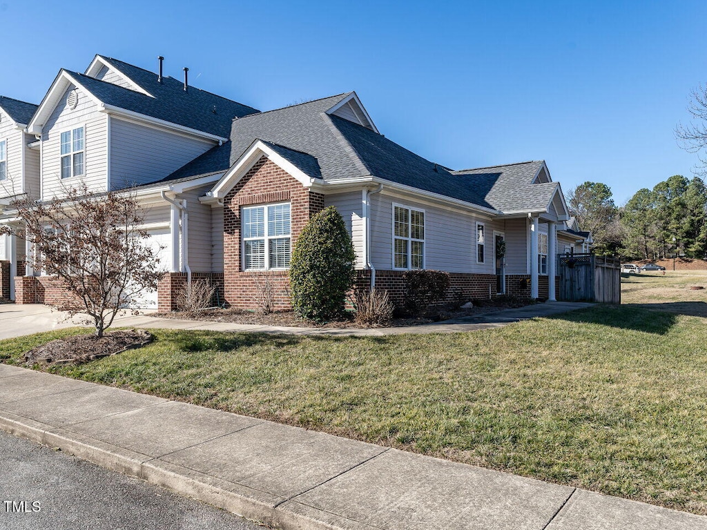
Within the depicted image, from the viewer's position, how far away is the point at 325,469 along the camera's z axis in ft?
14.2

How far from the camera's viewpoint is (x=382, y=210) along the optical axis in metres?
13.9

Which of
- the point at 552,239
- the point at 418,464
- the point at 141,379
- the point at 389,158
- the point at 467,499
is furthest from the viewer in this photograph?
the point at 552,239

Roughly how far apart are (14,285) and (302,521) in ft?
64.7

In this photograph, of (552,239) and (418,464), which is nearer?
(418,464)

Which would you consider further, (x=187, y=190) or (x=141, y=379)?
(x=187, y=190)

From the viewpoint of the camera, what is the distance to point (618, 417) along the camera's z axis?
215 inches

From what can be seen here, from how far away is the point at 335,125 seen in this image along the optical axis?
17031 millimetres

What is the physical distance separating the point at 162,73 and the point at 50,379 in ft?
56.8

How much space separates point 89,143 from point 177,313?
293 inches

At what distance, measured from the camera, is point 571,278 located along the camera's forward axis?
2105 cm

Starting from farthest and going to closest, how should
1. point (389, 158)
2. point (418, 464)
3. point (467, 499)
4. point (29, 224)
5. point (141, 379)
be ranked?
point (389, 158)
point (29, 224)
point (141, 379)
point (418, 464)
point (467, 499)

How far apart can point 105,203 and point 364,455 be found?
7.80 metres

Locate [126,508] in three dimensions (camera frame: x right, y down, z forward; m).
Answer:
(-1.64, 1.77, 3.92)

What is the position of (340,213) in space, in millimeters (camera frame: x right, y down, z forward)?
(-322, -1296, 13648)

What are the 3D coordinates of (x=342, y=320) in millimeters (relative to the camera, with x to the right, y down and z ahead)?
(-254, 1240, 12086)

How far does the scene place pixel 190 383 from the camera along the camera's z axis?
23.9 ft

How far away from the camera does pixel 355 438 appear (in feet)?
16.9

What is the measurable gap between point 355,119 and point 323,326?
10.8m

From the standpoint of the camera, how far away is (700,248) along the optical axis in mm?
74375

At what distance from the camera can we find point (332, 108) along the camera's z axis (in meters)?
18.3

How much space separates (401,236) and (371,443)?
1002cm

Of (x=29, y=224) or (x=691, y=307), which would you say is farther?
(x=691, y=307)
